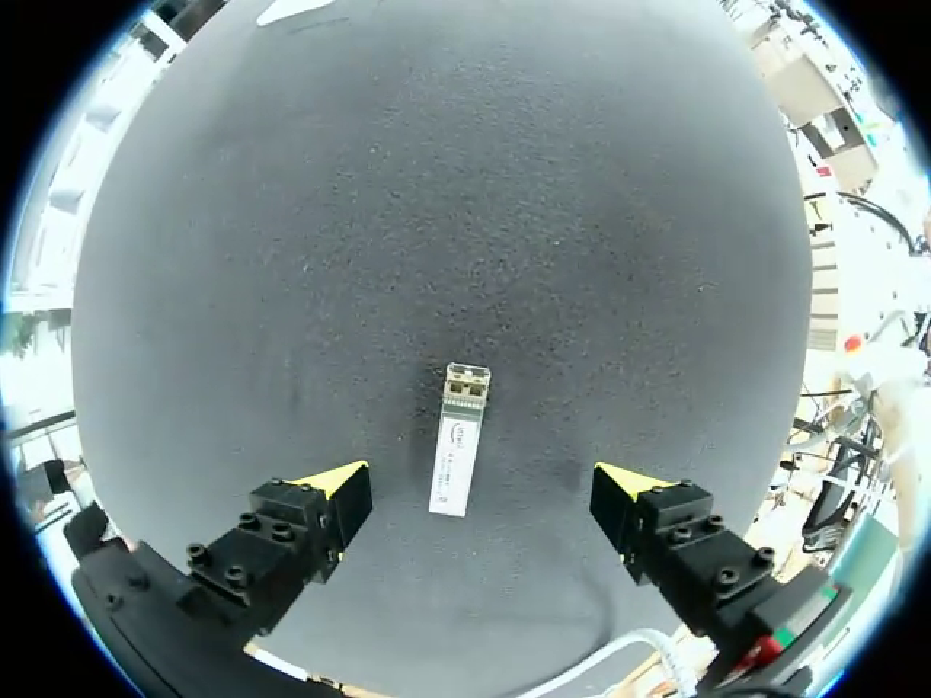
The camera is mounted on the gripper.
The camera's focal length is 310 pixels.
Looking at this photo, what's the depth of the optical module, in mm? Leave out the unit.
Answer: 99
Tell me the width of the optical module in the real world. Report lengths in mm. Leave out the unit.
Answer: 13
Tell me the distance from the viewpoint to the dark table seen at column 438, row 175. Report lengths in mm. Leave out the unit.
Answer: 100
